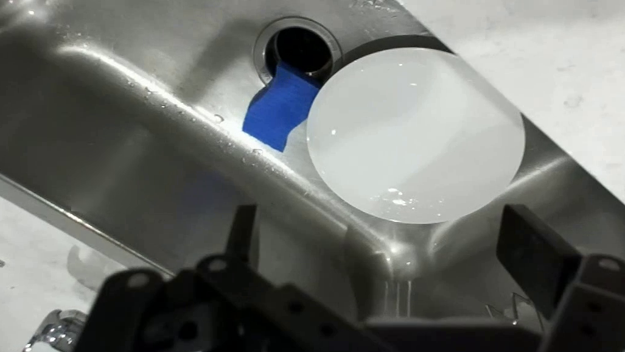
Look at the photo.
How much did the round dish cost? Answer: The photo can't show what the dish cost.
I need to know if the blue cloth near (281,106) is closer than 35 in to the camera. Write 1 for yes and 0 for no. Answer: 1
The point at (577,338) or the point at (27,99), farther from camera? Answer: the point at (27,99)
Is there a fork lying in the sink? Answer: No, no fork is visible.
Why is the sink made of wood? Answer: It's shiny metal, not wood.
